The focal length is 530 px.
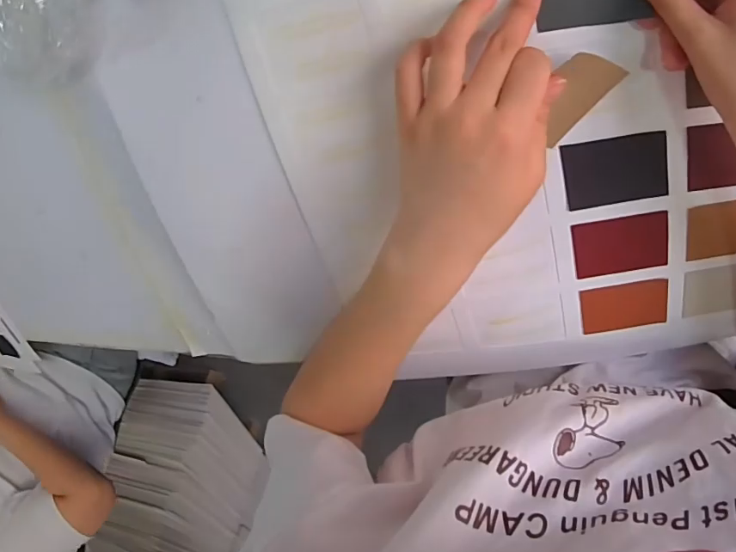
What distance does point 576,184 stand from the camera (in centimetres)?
31.0

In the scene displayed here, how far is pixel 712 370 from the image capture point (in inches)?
14.77

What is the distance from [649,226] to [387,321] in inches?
7.26

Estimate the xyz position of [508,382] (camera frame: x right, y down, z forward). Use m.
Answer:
(0.126, 0.101, 0.469)

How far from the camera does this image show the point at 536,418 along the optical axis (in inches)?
11.65

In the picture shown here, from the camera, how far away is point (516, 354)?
41.9 centimetres

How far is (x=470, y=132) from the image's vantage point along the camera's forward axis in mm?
237

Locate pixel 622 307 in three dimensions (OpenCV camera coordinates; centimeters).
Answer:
(18.9, 2.8, 36.4)

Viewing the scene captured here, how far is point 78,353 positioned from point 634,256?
91.4 centimetres

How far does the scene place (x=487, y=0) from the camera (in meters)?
0.235

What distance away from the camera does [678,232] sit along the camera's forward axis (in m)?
0.314

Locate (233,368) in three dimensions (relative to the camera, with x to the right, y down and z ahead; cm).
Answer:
(-51.3, 35.8, 194.7)

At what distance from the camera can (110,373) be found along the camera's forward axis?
0.904 metres

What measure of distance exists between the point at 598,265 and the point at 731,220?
101 millimetres

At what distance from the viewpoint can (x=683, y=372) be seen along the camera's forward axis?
0.387 meters

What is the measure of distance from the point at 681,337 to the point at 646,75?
0.748ft
